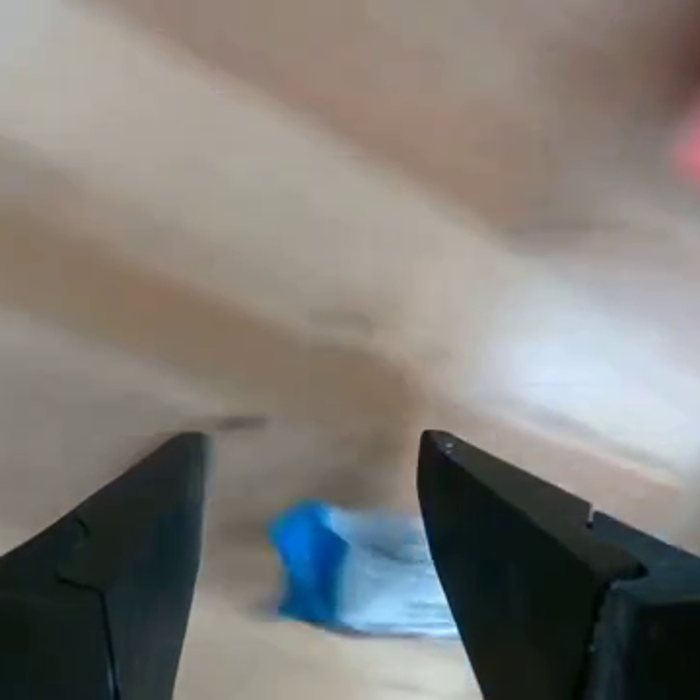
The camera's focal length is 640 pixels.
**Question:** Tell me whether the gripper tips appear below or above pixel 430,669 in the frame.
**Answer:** above

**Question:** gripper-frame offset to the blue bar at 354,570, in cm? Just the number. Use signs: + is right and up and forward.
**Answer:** +1, -3, +1

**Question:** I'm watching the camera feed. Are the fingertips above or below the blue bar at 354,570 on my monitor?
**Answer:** above

